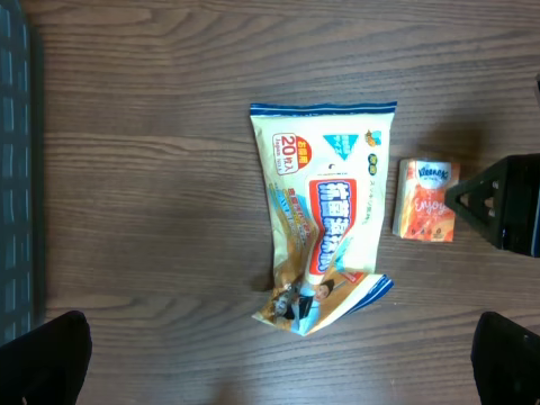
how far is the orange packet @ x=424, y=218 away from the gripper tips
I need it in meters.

0.282 meters

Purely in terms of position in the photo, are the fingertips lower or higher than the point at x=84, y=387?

higher

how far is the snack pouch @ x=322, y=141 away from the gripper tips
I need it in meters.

0.253 meters

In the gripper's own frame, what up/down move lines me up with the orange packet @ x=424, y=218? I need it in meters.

0.090 meters down

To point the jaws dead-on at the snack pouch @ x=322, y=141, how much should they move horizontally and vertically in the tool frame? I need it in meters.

0.043 meters right / 0.022 meters down

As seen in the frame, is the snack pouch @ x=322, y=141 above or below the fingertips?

above

